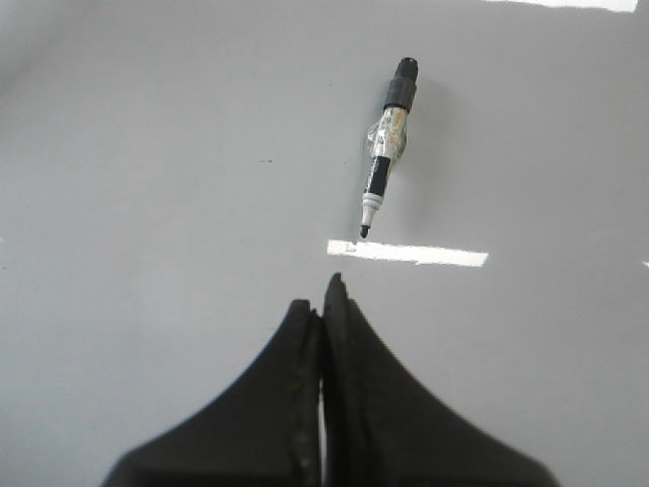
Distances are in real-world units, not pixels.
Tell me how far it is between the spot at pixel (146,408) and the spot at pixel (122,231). 12.3 cm.
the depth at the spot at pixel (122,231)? 35.7 cm.
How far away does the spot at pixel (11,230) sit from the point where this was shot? 35.0 cm.
